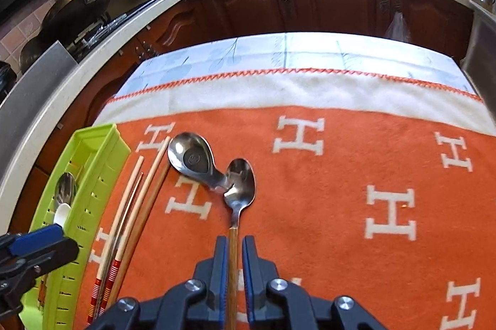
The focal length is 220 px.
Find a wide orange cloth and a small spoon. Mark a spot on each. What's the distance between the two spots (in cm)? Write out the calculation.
Wide orange cloth: at (303, 227), depth ≈ 15.6 cm
Small spoon: at (190, 154), depth ≈ 21.5 cm
Gap across the image ≈ 11.4 cm
Depth gap = 21.5 - 15.6 = 5.9 cm
Distance = sqrt(gap across the image^2 + depth gap^2) = sqrt(11.4^2 + 5.9^2) = 12.8 cm
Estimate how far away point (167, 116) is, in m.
0.271
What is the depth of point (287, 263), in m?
0.148
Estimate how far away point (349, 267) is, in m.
0.132
